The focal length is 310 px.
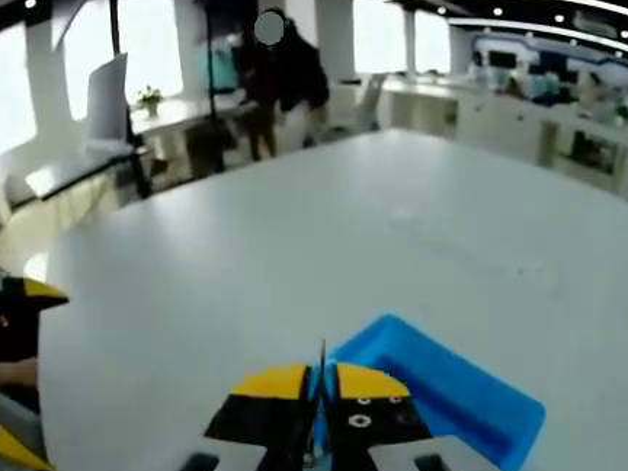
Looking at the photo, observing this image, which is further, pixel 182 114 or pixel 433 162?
pixel 182 114

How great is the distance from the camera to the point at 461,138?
7.772 ft

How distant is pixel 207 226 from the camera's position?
0.53 meters

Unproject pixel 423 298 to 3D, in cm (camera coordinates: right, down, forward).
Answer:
(13.2, 7.8, 35.0)

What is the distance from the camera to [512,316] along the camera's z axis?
30.4 centimetres

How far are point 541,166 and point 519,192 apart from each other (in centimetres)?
220.4

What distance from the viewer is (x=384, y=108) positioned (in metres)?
2.97

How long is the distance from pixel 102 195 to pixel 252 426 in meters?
2.14

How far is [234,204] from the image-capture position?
23.66 inches

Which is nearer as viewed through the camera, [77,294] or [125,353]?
[125,353]

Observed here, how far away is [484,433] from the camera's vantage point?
19.1 cm

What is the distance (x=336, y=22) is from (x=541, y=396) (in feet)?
13.34

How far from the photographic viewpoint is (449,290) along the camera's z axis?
35.8 cm

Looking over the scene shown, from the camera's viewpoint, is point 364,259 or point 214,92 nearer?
point 364,259

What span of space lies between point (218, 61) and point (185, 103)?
134.1cm

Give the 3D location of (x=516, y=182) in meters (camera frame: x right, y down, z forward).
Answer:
(0.502, -0.122, 0.631)

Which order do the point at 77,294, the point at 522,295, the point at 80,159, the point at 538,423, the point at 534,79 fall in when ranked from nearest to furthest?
the point at 538,423 → the point at 522,295 → the point at 77,294 → the point at 80,159 → the point at 534,79

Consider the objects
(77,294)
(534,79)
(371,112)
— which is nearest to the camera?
(77,294)

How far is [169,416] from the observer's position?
0.743 ft

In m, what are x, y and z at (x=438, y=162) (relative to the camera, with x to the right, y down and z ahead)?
(0.334, -0.193, 0.759)

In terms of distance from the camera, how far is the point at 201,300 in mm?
366

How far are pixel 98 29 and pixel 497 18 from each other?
653.6cm

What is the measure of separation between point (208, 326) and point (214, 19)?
1.68m
